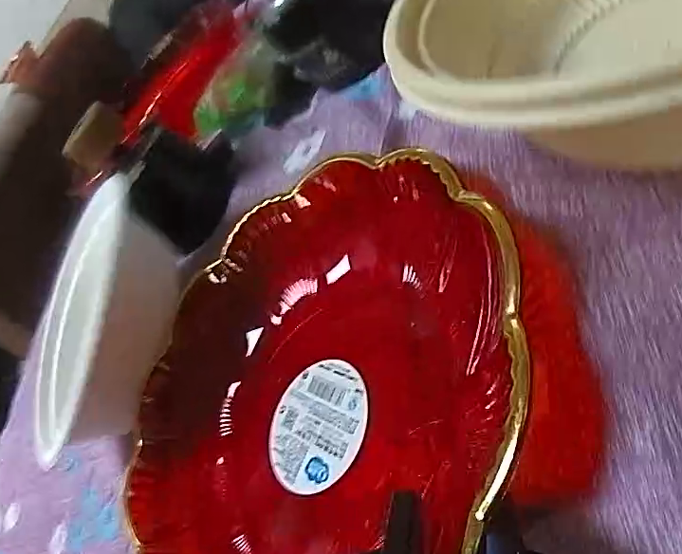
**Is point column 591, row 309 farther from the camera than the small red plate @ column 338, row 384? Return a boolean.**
false

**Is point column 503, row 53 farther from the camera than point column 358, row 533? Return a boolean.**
true

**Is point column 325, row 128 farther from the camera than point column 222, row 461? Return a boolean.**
true

